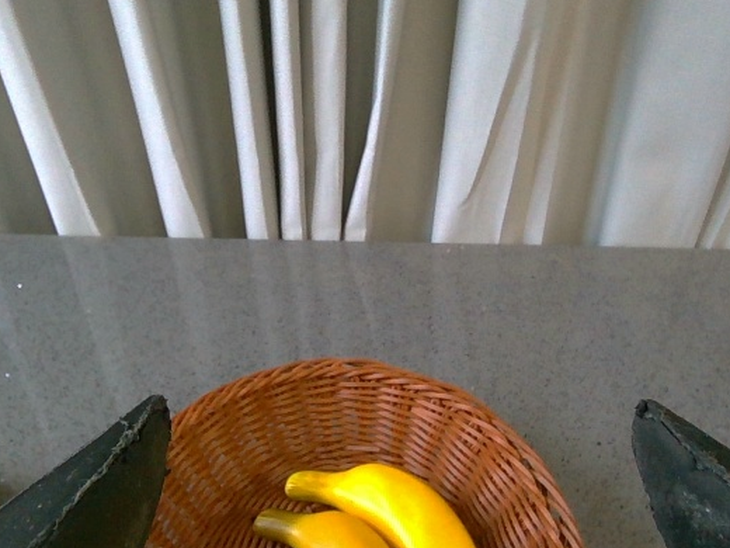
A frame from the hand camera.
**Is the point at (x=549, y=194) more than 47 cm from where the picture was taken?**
yes

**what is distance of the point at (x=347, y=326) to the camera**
Maybe 50.8 cm.

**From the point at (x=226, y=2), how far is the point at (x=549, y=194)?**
Roughly 36.8 cm in a straight line.

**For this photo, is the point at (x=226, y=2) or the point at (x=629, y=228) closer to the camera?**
The closer one is the point at (x=226, y=2).

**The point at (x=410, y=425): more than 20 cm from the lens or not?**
yes

